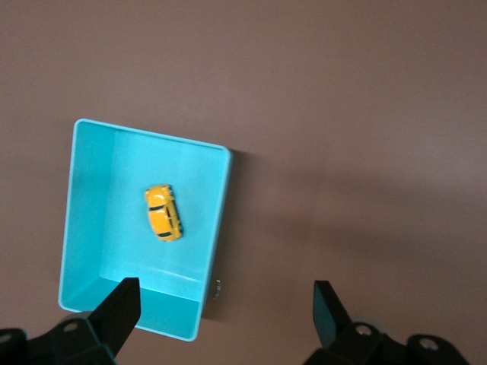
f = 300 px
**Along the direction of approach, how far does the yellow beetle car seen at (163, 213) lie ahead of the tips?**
Close to 0.354 m.

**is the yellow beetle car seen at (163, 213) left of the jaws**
Yep

